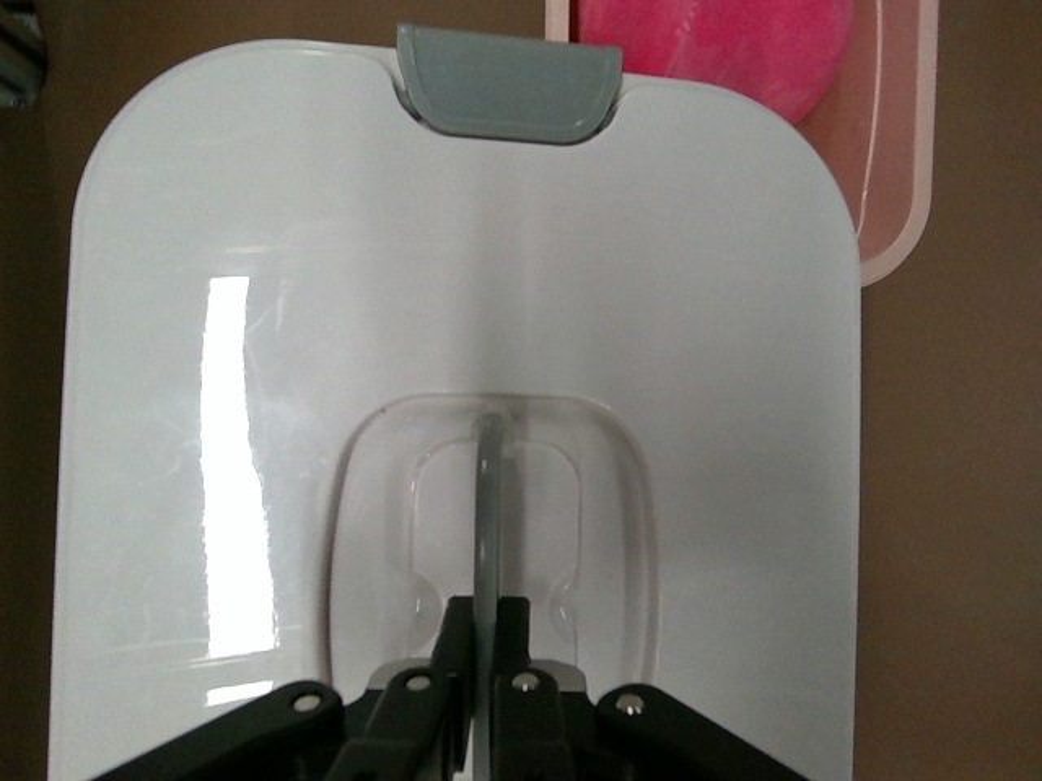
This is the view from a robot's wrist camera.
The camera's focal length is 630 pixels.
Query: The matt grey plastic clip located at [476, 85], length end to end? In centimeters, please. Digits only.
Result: 6.0
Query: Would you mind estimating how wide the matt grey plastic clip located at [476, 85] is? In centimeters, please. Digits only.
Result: 2.8
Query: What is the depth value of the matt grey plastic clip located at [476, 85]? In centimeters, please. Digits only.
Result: 17.6
